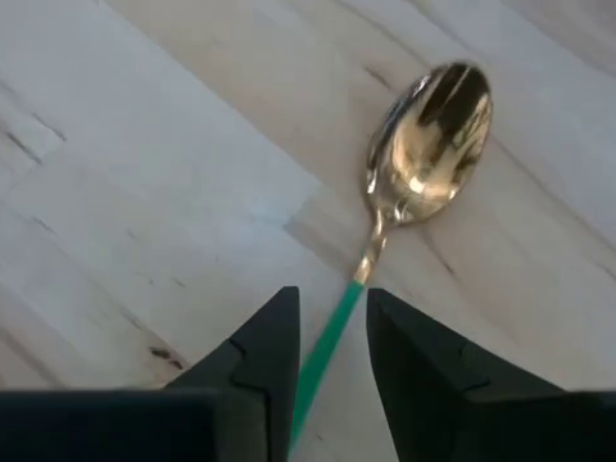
Is a gold spoon in the frame? Reply YES or NO.
YES
What is the depth value of the spot at x=145, y=258 in cm?
13.3
Could you estimate how far the spot at x=218, y=118 is from the camera in cm?
14.8
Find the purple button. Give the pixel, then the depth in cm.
Not in frame
